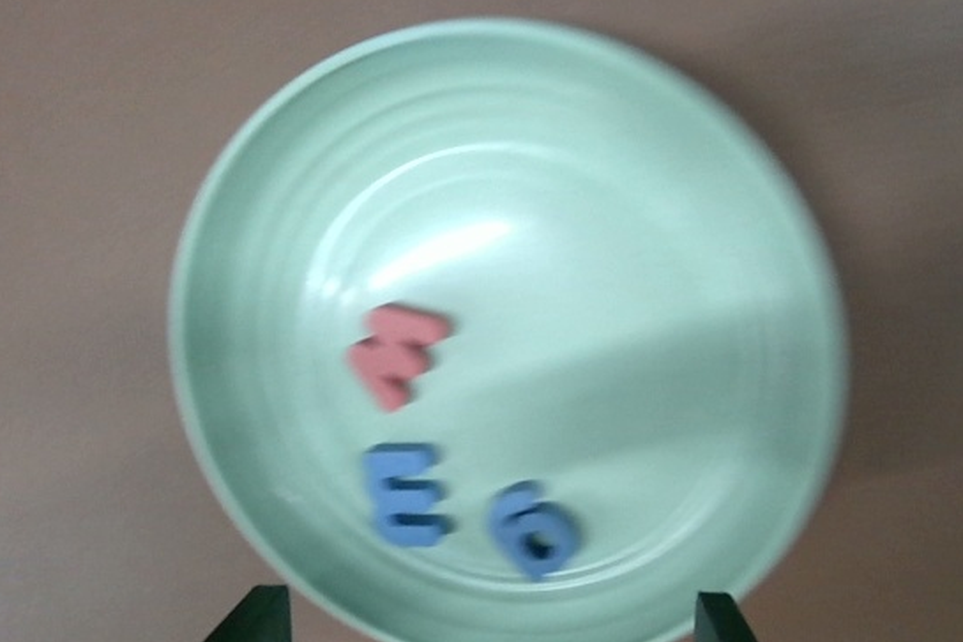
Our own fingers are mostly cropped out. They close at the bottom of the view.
sideways offset the green plate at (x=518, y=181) vs gripper
Report lengths in cm. Positive means left.
-0.5
how far is the green plate in front of gripper along the direction its pointing
Report lengths in cm.
5.0
Along the gripper's own up/down axis, how far is the green plate from the gripper's pointing line? Report lengths in cm. Use signs: + is down.
-11.3
